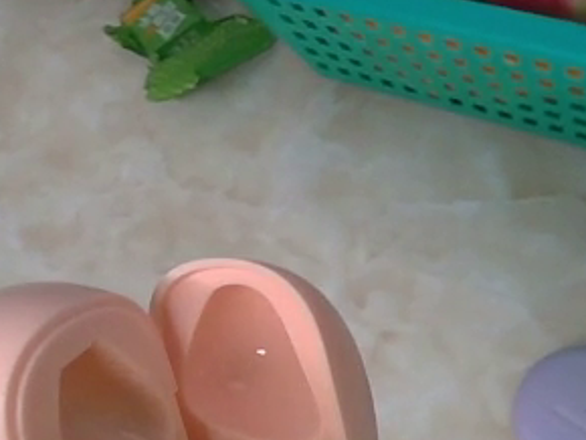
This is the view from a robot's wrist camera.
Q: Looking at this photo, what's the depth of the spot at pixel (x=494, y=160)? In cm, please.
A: 32.6 cm
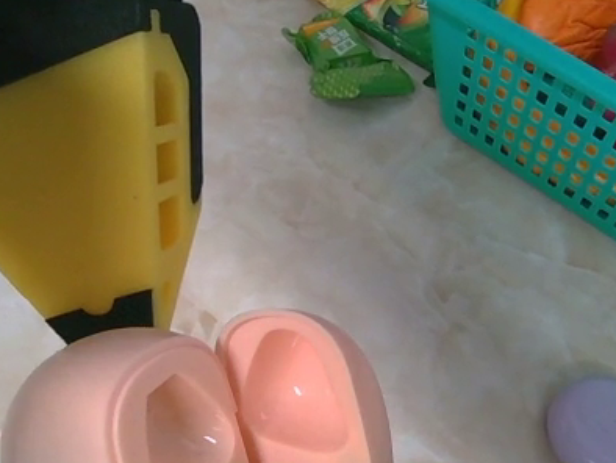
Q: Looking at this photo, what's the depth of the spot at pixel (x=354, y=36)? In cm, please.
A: 39.2 cm
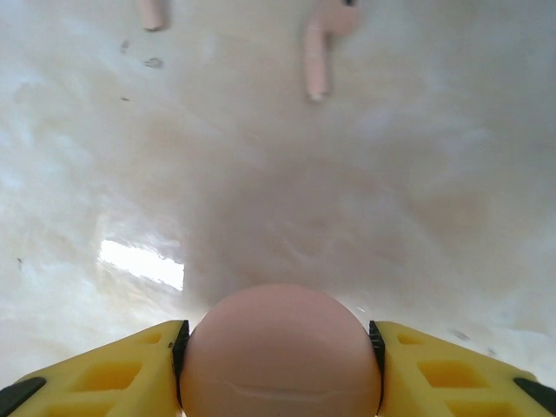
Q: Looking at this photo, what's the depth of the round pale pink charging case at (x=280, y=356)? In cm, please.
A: 7.2 cm
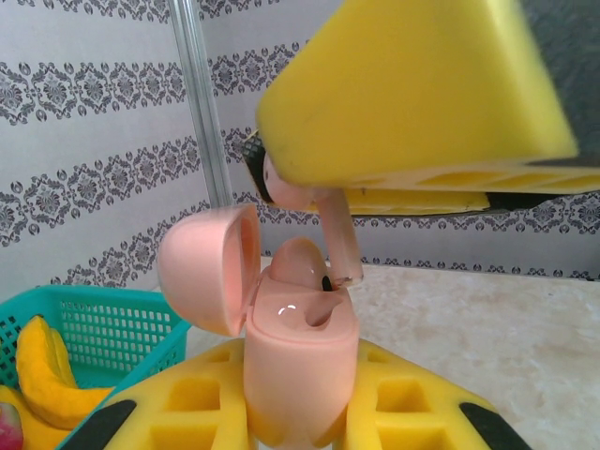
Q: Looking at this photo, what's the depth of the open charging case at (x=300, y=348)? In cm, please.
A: 5.7 cm
